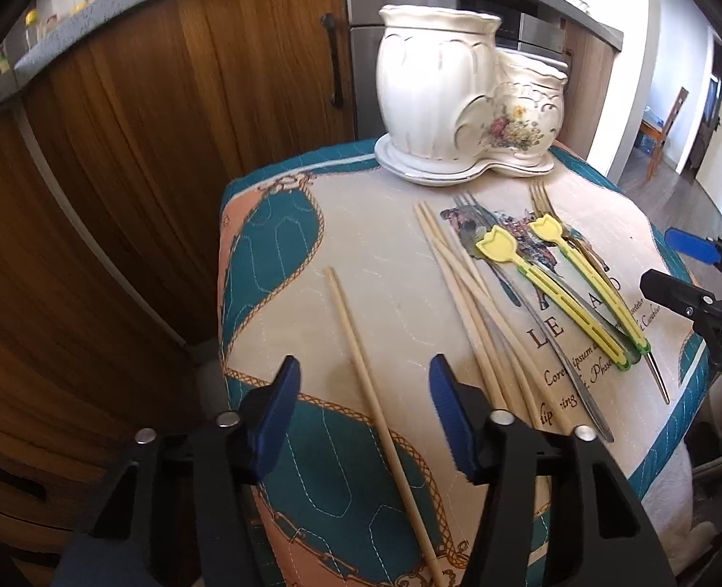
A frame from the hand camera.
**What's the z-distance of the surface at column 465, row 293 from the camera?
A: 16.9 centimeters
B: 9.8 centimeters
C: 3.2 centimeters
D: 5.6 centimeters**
A

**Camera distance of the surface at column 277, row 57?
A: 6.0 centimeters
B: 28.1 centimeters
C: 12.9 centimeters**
B

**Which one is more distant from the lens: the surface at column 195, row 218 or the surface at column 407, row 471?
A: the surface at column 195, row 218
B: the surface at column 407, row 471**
A

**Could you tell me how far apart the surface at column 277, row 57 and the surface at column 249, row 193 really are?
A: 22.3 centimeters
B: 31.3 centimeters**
A

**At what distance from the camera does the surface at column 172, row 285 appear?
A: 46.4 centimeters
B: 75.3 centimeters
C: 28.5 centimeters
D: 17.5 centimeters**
A

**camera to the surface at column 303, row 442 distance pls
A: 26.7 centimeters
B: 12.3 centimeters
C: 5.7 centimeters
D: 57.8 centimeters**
B

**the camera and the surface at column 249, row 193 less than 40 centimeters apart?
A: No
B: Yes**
B

